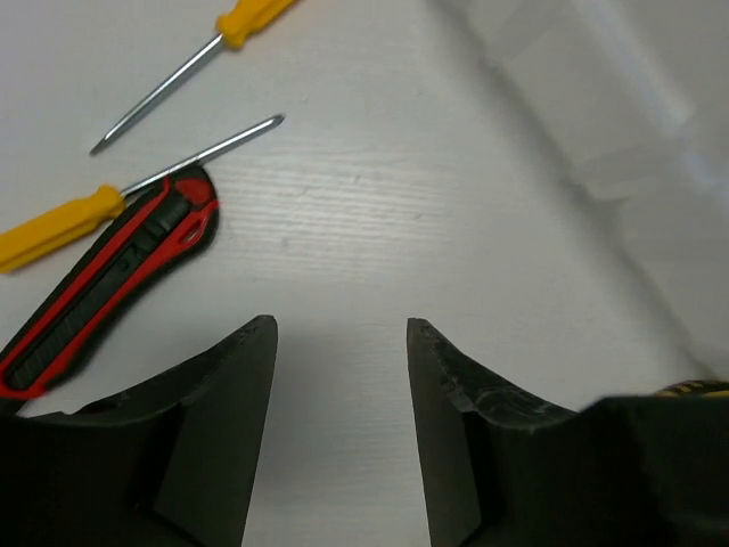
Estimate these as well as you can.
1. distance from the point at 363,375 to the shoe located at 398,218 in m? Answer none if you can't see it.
none
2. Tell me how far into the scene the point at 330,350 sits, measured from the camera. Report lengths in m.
0.257
